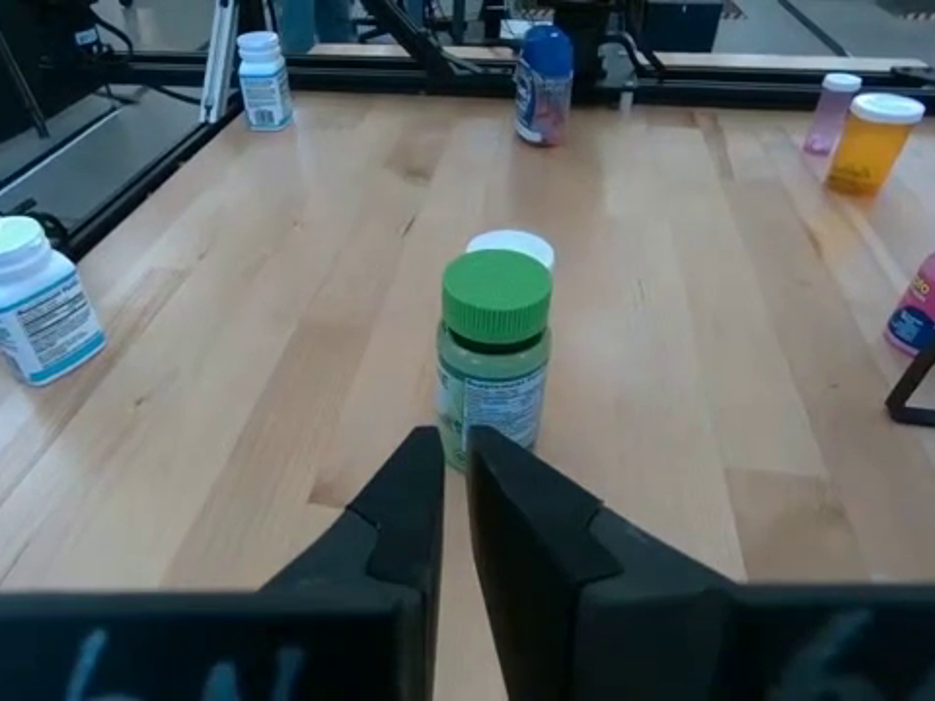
fingertip plane to the green bottle at pixel x=495, y=370 = 136 mm
hand lateral shift for the green bottle at pixel x=495, y=370 = Right by 26 mm
